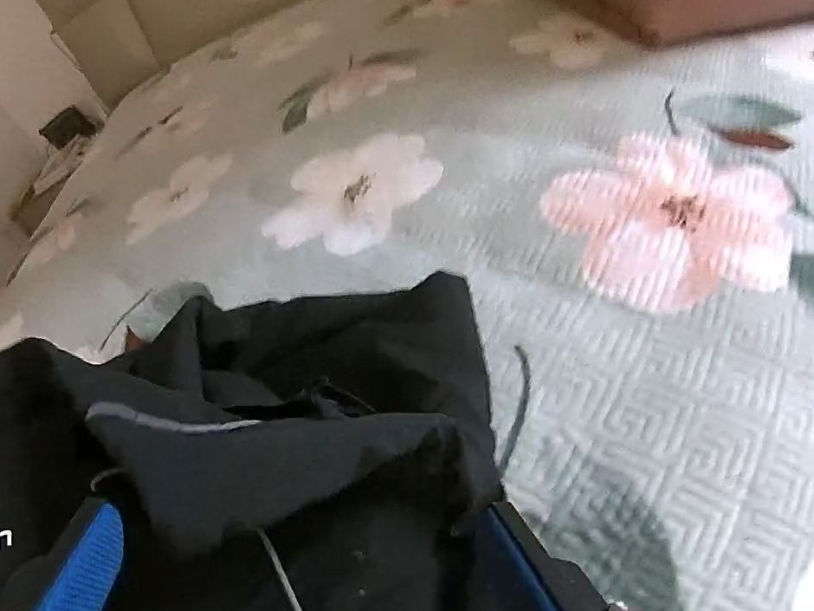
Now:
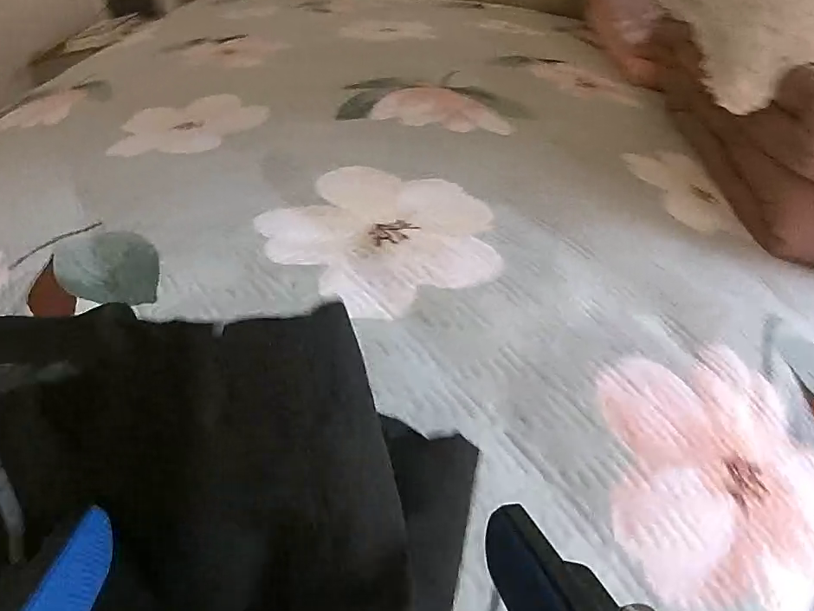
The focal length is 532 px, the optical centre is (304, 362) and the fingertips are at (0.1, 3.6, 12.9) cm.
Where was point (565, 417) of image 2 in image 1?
[526, 236]
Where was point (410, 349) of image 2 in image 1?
[402, 251]
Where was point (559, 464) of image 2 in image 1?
[532, 265]
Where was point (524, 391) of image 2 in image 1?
[489, 236]
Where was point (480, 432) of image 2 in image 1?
[468, 273]
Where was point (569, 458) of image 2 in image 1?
[537, 258]
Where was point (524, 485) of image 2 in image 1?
[513, 290]
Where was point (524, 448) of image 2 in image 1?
[503, 268]
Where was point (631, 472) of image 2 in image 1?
[589, 244]
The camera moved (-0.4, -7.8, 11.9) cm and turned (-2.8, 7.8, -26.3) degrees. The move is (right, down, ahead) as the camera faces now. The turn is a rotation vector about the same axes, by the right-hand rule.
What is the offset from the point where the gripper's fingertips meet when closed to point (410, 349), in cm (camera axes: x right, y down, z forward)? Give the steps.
In image 1: (402, 251)
Lens distortion: small
Without the rotation = (402, 251) rotated by (2.8, -7.8, 26.3) degrees = (376, 265)
Shift in y = 265 - 349 = -84 px
Pixels from centre = 265 - 362 = -97 px
Depth = (focal length × move down - pixels from centre × move ahead) / shift = (532 × (-7.8) - (-97) × 11.9) / (-84) = (-4149.6 - (-1154.3)) / (-84) = -2995.3 / (-84) = 35.7 cm
Right of the camera ≈ 7.3 cm
Down from the camera ≈ -0.9 cm
From the fingertips = (right, down, depth) - fingertips = (7.3, -0.9, 35.7) - (0.1, 3.6, 12.9) = (7.2, -4.5, 22.8) cm
Between the fingers? no
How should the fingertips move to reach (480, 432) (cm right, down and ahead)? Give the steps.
In image 1: (468, 273)
Lens distortion: small
Without the rotation = (468, 273) rotated by (2.8, -7.8, 26.3) degrees = (422, 314)
Shift in y = 314 - 432 = -118 px
Pixels from centre = 314 - 362 = -48 px
Depth = (focal length × move down - pixels from centre × move ahead) / shift = (532 × (-7.8) - (-48) × 11.9) / (-118) = (-4149.6 - (-571.2)) / (-118) = -3578.4 / (-118) = 30.3 cm
Right of the camera ≈ 10.5 cm
Down from the camera ≈ 4.2 cm
From the fingertips = (right, down, depth) - fingertips = (10.5, 4.2, 30.3) - (0.1, 3.6, 12.9) = (10.4, 0.6, 17.4) cm
Between the fingers? no
